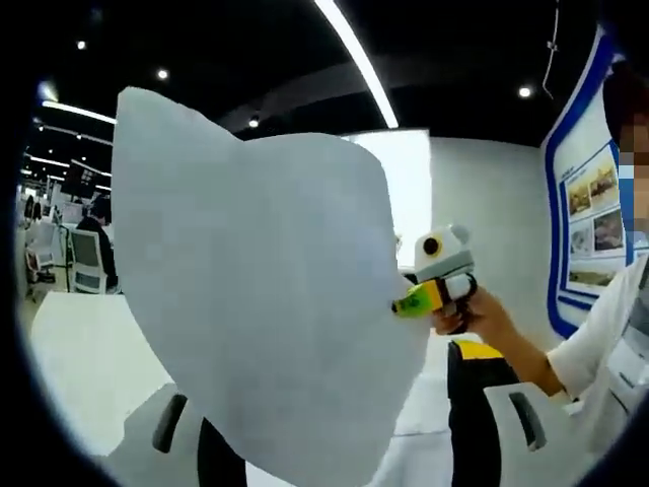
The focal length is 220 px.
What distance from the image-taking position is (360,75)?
184.4 centimetres

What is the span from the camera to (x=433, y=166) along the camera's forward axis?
2.338 metres

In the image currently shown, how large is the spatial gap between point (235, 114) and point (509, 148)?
3869mm

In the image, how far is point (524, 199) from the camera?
5.900 feet

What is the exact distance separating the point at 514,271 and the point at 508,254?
21.2 cm

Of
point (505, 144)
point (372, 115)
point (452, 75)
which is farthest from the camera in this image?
point (372, 115)

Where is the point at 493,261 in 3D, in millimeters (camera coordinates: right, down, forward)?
(1656, 187, 1963)

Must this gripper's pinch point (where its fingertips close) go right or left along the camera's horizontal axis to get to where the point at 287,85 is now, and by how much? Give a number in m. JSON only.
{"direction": "left", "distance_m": 0.705}

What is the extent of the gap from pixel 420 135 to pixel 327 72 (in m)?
1.427

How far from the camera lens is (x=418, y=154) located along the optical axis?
2.439 metres

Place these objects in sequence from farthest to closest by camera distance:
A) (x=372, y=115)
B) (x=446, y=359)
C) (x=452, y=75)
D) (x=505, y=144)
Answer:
(x=372, y=115) > (x=505, y=144) > (x=452, y=75) > (x=446, y=359)

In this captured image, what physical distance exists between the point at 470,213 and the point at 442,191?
0.420 metres

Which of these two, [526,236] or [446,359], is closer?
[446,359]

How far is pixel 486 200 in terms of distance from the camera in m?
2.036

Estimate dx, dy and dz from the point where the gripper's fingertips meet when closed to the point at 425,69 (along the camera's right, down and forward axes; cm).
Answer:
(88.2, -195.4, 149.6)

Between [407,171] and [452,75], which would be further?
[407,171]

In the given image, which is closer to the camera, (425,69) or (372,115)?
(425,69)

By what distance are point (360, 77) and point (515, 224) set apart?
241.7cm

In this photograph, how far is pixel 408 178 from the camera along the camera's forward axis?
249.1cm

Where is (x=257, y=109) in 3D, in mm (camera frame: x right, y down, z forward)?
(-1267, -1954, 2450)

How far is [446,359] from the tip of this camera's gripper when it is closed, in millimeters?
500

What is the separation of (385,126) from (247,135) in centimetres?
246.5

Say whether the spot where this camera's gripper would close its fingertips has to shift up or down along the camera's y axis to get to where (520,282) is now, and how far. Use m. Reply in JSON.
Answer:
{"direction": "down", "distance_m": 0.378}

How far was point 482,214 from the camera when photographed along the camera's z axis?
2.056 metres

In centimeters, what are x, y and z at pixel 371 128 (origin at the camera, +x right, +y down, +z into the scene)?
(38.9, -167.1, 274.6)

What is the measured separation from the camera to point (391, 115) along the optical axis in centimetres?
202.0

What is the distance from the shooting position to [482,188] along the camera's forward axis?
2.059 metres
